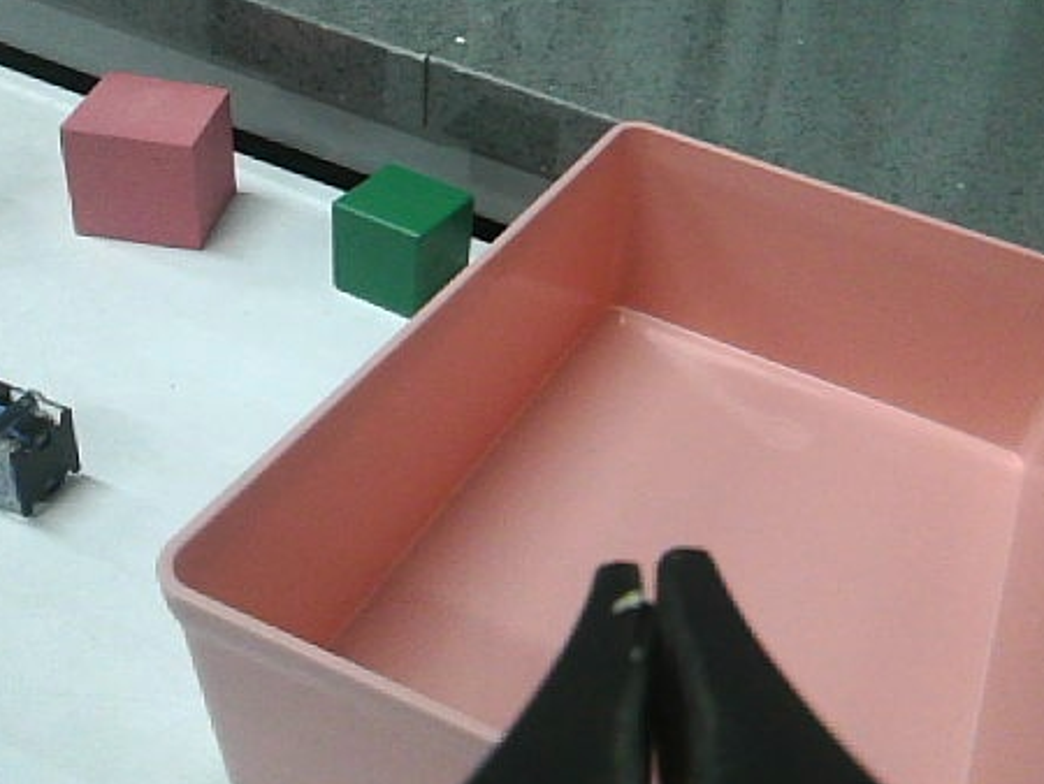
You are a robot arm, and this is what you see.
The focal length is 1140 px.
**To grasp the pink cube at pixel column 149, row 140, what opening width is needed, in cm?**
8 centimetres or so.

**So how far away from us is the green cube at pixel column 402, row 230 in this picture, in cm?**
It's about 53 centimetres away.

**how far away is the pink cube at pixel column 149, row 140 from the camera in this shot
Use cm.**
I'd estimate 54 centimetres.

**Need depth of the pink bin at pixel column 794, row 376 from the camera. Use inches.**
About 22 inches.

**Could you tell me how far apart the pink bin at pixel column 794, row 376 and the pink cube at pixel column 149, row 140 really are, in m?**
Best guess: 0.33 metres.

